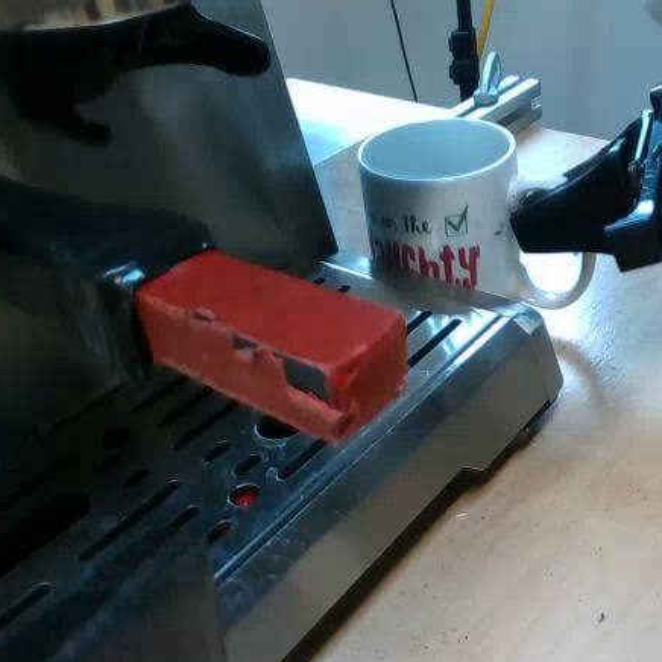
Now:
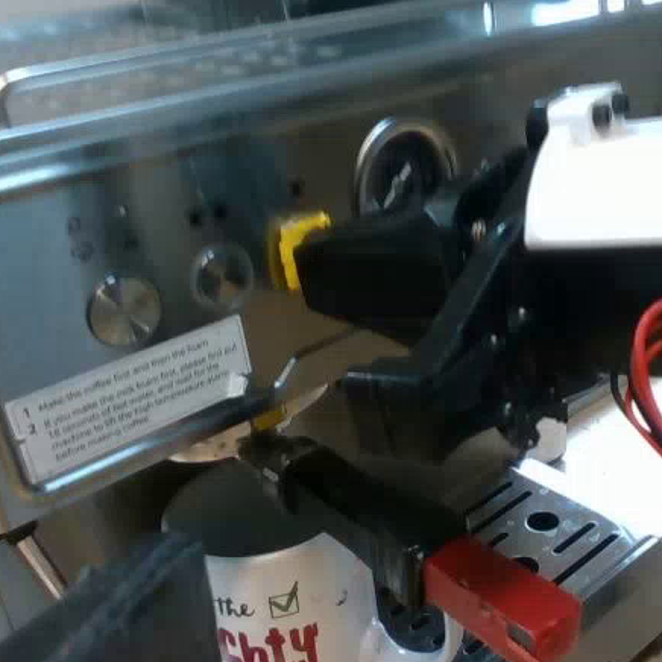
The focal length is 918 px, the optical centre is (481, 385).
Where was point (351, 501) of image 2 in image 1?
[11, 225]
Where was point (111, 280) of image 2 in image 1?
out of view
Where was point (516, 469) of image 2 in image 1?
[332, 265]
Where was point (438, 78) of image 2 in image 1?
out of view
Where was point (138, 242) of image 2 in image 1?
out of view
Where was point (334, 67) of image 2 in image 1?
out of view
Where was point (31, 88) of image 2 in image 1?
out of view
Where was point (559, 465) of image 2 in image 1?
hidden
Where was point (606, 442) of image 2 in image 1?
hidden
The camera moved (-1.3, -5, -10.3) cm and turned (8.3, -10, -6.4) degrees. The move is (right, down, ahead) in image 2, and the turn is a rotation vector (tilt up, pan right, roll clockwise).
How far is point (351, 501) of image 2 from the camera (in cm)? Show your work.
Match in image 1: (11, 225)
Lens distortion: small
Without the rotation = (11, 225) rotated by (-8.3, 10, 6.4) degrees = (216, 327)
Parallax in y = 327 − 501 = -174 px
Pixels from centre = 327 − 385 = -58 px
Depth = (focal length × move down − pixels from centre × move ahead) ÷ parallax = (918 × (-5) − (-58) × (-10.3)) ÷ (-174) = (-4590 − 597.4) ÷ (-174) = -5187.4 ÷ (-174) = 29.8 cm
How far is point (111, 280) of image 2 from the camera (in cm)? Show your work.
Match in image 1: out of view, so can't triangulate
Depth ≈ 24.8 cm
